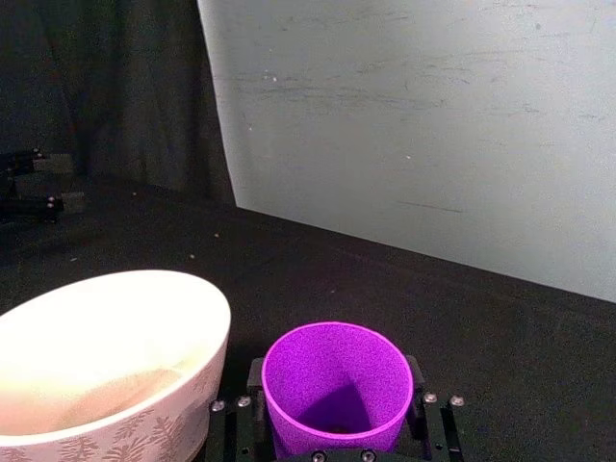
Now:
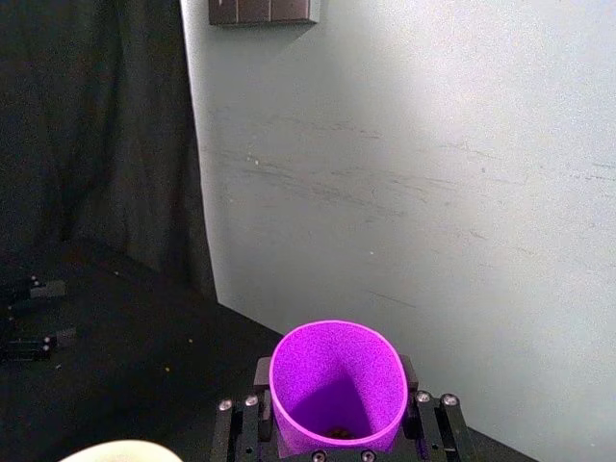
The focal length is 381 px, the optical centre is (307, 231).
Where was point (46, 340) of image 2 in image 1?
[51, 199]
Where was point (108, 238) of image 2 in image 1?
[125, 175]
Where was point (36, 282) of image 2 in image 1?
[38, 154]
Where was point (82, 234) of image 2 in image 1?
[98, 170]
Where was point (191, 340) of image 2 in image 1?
[217, 235]
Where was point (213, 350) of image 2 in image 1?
[241, 240]
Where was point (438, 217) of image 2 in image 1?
[483, 97]
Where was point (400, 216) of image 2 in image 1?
[439, 106]
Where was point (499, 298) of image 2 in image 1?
[561, 182]
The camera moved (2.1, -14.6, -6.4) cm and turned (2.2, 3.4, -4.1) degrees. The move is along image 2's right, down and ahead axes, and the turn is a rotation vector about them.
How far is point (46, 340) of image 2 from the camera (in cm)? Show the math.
In image 1: (51, 199)
Lens distortion: small
Corrected for the turn = (51, 199) rotated by (-2.2, -3.4, 4.1) degrees = (20, 193)
Shift in y = 193 − 340 = -147 px
Pixels from centre = 193 − 231 = -38 px
Depth = (focal length × move down − pixels from centre × move ahead) / shift = (381 × (-14.6) − (-38) × (-6.4)) / (-147) = (-5562.6 − 243.2) / (-147) = -5805.8 / (-147) = 39.5 cm
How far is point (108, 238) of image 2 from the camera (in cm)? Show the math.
In image 1: (125, 175)
Lens distortion: small
Corrected for the turn = (125, 175) rotated by (-2.2, -3.4, 4.1) degrees = (102, 174)
Shift in y = 174 − 238 = -64 px
Pixels from centre = 174 − 231 = -57 px
Depth = (focal length × move down − pixels from centre × move ahead) / shift = (381 × (-14.6) − (-57) × (-6.4)) / (-64) = (-5562.6 − 364.8) / (-64) = -5927.4 / (-64) = 92.6 cm
